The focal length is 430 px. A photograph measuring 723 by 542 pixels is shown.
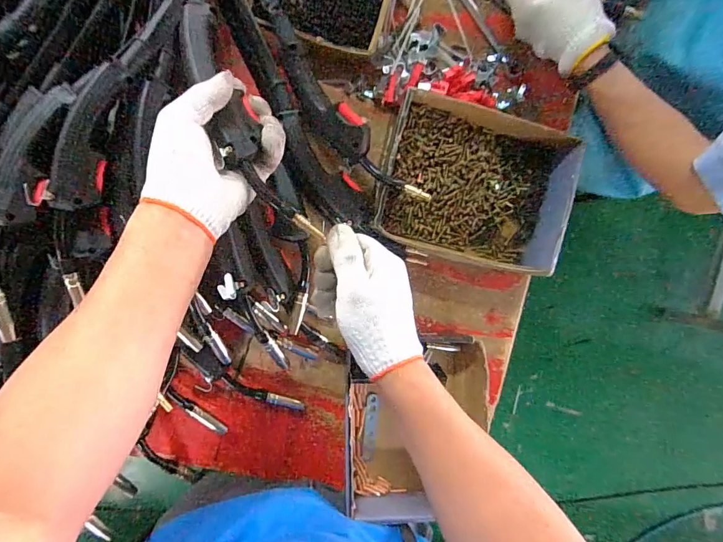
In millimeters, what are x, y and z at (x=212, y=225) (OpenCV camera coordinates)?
(-126, -38, 353)

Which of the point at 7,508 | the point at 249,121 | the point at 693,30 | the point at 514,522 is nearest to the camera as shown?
the point at 7,508

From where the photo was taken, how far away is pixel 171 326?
0.339 meters

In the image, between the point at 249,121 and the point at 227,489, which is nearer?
the point at 249,121

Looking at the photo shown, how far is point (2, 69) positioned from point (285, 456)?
1.919 feet

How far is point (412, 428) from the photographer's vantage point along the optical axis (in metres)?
0.364

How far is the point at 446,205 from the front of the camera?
1.969 ft

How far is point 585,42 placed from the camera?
1.673ft

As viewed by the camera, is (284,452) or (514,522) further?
(284,452)

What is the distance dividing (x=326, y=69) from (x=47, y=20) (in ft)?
1.050

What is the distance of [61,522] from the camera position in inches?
10.42

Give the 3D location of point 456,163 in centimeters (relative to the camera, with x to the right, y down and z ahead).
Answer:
(12.9, -14.7, 59.5)

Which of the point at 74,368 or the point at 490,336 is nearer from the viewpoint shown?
the point at 74,368

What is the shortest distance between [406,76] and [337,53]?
10.0cm

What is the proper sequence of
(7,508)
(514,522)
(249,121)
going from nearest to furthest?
(7,508) → (514,522) → (249,121)

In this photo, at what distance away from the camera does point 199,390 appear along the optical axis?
56.9 centimetres

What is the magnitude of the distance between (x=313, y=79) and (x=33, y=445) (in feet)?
1.512

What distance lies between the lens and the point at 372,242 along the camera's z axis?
0.398 meters

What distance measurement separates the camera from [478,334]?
647 millimetres

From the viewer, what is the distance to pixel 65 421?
0.908ft

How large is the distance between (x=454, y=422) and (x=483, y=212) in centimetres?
34.3

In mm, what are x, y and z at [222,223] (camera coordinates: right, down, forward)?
(-120, -41, 360)

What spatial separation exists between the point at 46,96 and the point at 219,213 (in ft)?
0.875
